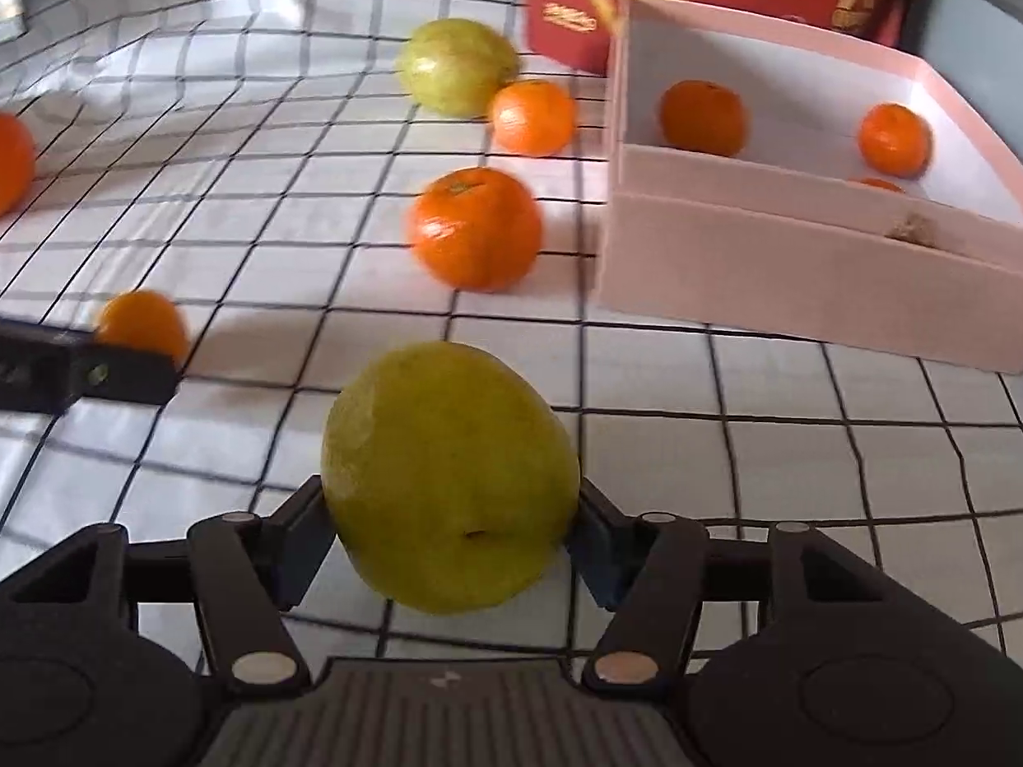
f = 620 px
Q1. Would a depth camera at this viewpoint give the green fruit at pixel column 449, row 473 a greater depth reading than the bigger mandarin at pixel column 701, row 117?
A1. no

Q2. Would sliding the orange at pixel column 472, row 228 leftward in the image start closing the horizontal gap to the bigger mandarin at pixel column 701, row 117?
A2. no

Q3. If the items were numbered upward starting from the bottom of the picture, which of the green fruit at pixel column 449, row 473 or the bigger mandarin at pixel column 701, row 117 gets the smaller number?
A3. the green fruit

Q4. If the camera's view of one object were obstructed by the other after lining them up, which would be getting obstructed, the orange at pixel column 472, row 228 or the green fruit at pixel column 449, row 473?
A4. the orange

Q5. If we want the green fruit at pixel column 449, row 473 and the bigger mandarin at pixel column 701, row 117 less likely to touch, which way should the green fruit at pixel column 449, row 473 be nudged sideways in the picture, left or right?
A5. left

